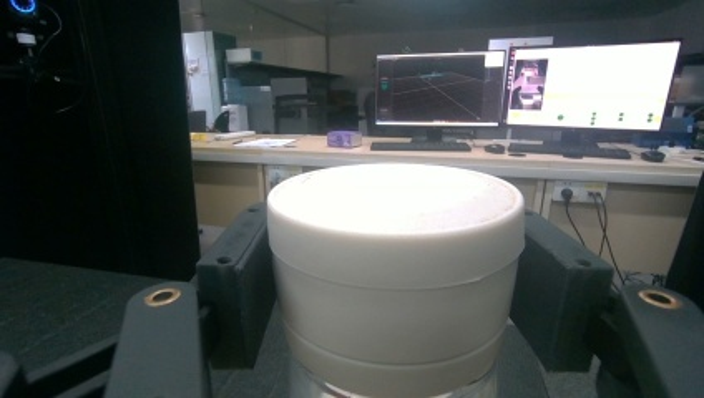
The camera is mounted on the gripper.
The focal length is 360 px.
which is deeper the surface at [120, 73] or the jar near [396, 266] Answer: the surface at [120, 73]
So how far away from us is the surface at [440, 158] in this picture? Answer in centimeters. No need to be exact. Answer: approximately 143 centimeters
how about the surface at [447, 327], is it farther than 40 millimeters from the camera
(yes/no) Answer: yes
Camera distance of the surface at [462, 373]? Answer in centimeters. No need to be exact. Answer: approximately 7 centimeters
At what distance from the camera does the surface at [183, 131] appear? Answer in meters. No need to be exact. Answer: approximately 1.31 meters
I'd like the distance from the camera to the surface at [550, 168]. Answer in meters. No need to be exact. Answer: approximately 1.29 meters
